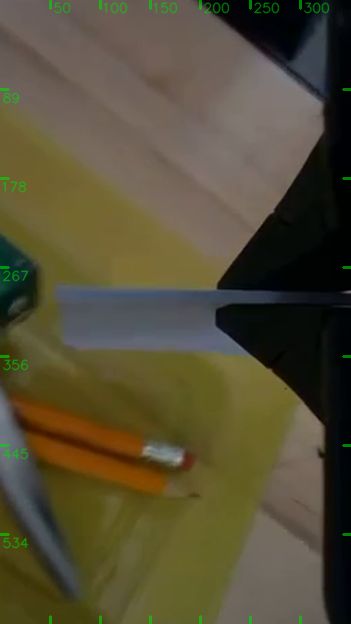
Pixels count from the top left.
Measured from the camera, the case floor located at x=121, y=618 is 12 cm away.
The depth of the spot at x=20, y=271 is 13 cm.
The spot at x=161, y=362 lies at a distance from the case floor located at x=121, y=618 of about 9 cm.
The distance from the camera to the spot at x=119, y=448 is 15 cm.
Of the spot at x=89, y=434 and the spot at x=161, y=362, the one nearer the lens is the spot at x=89, y=434.
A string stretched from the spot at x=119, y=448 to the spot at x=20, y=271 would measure 7 cm.
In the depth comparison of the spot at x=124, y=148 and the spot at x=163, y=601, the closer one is the spot at x=163, y=601.
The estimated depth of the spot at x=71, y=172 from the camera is 22 cm.
